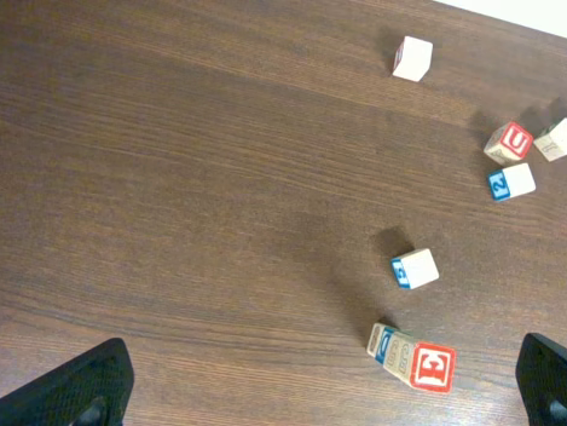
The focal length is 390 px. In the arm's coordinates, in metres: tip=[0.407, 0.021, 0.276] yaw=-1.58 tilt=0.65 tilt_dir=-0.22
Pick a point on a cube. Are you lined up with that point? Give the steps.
Cube: pixel (414, 53)
Going straight down, the gripper lands at: (277, 307)
Offset right in the picture ~ 0.131 m
Offset up in the picture ~ 0.258 m
Picture right, in the arm's axes = (cos(yaw), sin(yaw)) = (cos(-1.58), sin(-1.58)) = (-0.009, -1.000)
Picture up, in the arm's axes = (-sin(yaw), cos(yaw)) = (1.000, -0.009)
Move = offset right * picture right + offset up * picture up = 0.131 * (-0.009, -1.000) + 0.258 * (1.000, -0.009) = (0.257, -0.133) m
New position = tip + move = (0.407, 0.021) + (0.257, -0.133) = (0.664, -0.112) m
Distance to move = sqrt(0.257**2 + (-0.133)**2) = 0.289 m
Lined up (within 0.02 m)? 0.289 >= 0.02, so no
